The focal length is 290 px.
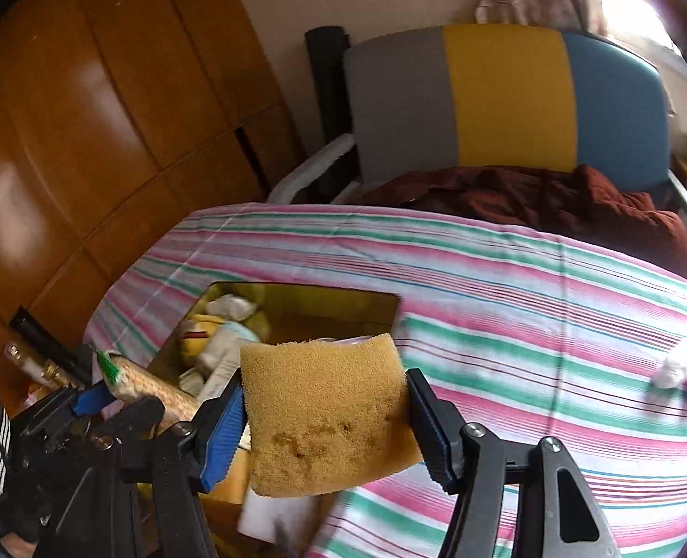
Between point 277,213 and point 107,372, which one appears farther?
point 277,213

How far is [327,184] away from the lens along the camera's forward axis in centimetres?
108.5

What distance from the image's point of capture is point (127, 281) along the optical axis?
631 millimetres

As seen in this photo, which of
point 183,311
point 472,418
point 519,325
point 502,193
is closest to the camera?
point 472,418

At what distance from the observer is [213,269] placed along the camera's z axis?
496 mm

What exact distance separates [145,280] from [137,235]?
332mm

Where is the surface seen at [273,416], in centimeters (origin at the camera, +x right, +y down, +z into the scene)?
(-2.4, 4.8, 8.9)

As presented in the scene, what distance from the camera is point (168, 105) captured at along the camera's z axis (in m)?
0.758

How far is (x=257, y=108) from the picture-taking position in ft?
3.649

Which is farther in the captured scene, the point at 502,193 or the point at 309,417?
the point at 502,193

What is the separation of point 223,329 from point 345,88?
3.394 ft

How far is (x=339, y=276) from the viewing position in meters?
0.377

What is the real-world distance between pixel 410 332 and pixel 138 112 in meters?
1.075

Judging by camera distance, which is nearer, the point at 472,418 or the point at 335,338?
the point at 472,418

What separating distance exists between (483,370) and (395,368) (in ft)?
0.564

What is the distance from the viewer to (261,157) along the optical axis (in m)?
1.180

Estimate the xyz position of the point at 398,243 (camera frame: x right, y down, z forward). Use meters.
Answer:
(0.078, -0.051, 0.394)

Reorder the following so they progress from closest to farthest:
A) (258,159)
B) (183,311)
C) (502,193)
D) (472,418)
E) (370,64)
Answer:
(472,418) < (183,311) < (502,193) < (370,64) < (258,159)

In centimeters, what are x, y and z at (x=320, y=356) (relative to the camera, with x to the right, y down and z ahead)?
(-0.8, 2.9, 10.3)

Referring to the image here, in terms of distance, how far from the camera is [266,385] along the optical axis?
94 millimetres

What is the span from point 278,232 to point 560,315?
46.7 cm

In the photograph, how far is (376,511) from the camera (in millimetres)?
166

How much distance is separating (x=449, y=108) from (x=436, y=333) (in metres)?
0.752
